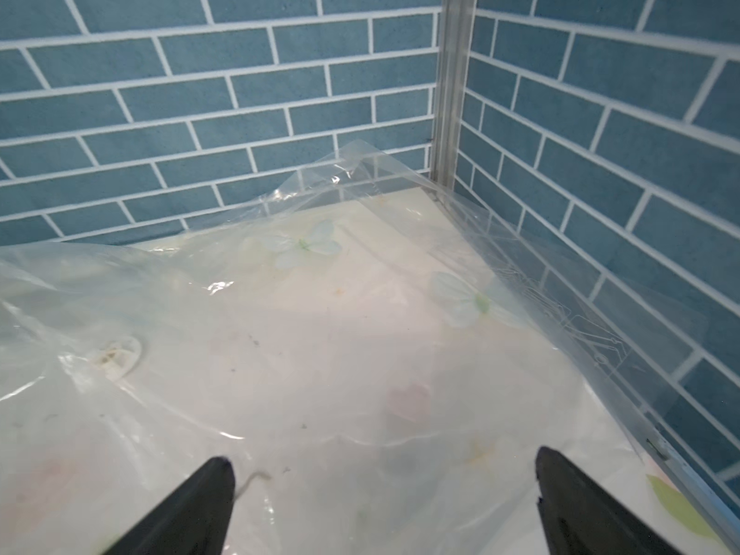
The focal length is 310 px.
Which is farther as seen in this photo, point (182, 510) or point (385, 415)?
point (385, 415)

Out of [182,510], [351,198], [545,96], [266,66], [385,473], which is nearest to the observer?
[182,510]

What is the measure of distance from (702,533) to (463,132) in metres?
0.487

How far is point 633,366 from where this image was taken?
28.8cm

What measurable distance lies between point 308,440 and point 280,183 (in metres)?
0.362

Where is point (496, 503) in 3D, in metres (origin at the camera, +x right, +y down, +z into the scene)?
(0.088, 0.147, 0.211)

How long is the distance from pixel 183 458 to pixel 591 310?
40.3 cm

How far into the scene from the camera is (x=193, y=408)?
10.70 inches

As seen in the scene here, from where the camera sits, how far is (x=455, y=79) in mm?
455

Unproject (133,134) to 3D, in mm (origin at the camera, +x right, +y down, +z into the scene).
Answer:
(-302, -170, 409)

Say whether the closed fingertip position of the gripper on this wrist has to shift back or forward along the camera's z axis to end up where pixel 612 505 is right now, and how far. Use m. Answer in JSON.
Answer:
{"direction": "back", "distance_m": 0.027}

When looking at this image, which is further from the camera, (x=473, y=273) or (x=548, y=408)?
(x=473, y=273)

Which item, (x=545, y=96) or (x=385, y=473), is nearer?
(x=385, y=473)

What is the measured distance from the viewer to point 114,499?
0.740 feet

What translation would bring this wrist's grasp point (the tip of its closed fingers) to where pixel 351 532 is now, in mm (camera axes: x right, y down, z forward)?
(-14, 106, 111)

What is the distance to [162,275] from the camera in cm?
40.3

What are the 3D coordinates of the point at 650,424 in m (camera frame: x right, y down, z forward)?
(0.234, 0.114, 0.251)

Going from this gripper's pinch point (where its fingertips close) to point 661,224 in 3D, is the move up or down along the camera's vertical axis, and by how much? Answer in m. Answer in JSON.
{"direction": "up", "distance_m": 0.095}

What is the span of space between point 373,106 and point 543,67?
0.701 feet

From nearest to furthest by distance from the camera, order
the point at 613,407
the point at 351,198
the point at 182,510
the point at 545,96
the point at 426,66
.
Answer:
the point at 182,510 < the point at 613,407 < the point at 545,96 < the point at 426,66 < the point at 351,198

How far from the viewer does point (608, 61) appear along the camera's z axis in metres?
0.277

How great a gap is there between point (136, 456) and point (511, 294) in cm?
37.7

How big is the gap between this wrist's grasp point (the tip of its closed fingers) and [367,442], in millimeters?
166

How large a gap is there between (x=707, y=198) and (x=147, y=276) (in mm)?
563

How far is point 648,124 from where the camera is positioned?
0.257 metres

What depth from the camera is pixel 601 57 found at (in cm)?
28.2

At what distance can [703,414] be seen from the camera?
0.831 ft
